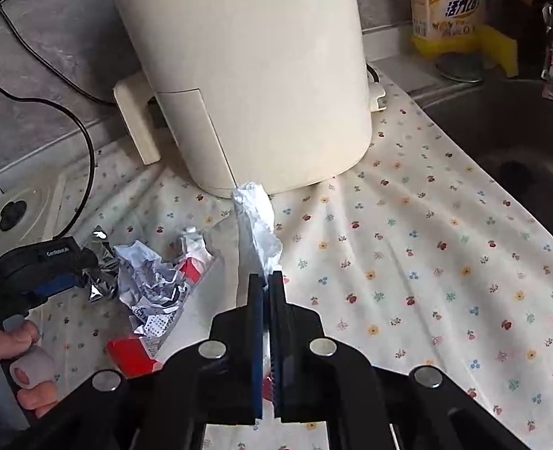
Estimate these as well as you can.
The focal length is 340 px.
What's the straight distance from the spot at <449, 127> over to the spot at <172, 62> in millimetres? Number only.
387

depth of the spot at <449, 127>
[millimetres] Number only.
435

Work out how far the spot at <196, 42> is from the spot at <138, 184>. [millimetres] Number only.
231

dist the spot at <334, 122> to the spot at <10, 110> in millimetres? Number only.
497

Quick one: depth of the spot at <172, 62> in millimetres? Number only.
233

hey which is further back, the spot at <334, 122> or the spot at <138, 184>
spot at <138, 184>

What is the distance between the camera and the spot at <497, 393> in millimetres? Number only.
178

